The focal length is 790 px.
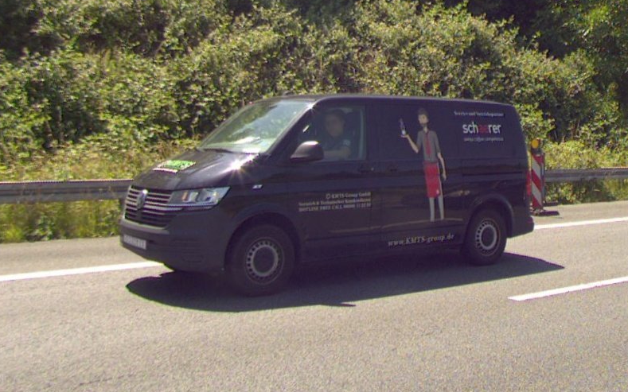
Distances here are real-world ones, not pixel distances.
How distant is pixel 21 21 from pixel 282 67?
21.1ft

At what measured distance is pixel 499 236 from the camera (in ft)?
30.6

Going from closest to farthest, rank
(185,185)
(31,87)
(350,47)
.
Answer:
1. (185,185)
2. (31,87)
3. (350,47)

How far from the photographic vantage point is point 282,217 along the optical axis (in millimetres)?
7976

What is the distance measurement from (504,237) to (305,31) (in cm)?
1424

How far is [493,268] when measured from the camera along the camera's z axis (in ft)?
29.2

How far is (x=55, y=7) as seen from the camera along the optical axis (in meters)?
18.2

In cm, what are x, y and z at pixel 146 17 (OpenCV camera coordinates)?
(-409, -428, 2006)

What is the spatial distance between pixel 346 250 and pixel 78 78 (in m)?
10.1

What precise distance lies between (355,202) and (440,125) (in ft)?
4.84

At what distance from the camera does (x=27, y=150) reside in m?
15.4

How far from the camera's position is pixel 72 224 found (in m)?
12.2

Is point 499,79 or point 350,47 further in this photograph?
point 499,79

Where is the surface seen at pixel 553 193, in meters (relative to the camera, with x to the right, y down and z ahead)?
(5.53, -0.04, 17.73)

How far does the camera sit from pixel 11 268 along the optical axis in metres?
9.18

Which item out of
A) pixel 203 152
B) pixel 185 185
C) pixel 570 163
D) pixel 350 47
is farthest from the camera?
pixel 350 47

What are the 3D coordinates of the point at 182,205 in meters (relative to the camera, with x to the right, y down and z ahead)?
(-1.19, 0.08, 7.54)

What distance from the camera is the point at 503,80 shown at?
23960 millimetres

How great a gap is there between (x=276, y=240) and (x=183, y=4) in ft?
45.8

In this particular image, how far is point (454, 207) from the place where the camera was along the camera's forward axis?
8.77 meters

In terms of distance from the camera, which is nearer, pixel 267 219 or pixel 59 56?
pixel 267 219

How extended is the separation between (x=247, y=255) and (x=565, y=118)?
1830 centimetres

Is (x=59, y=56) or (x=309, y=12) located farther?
(x=309, y=12)
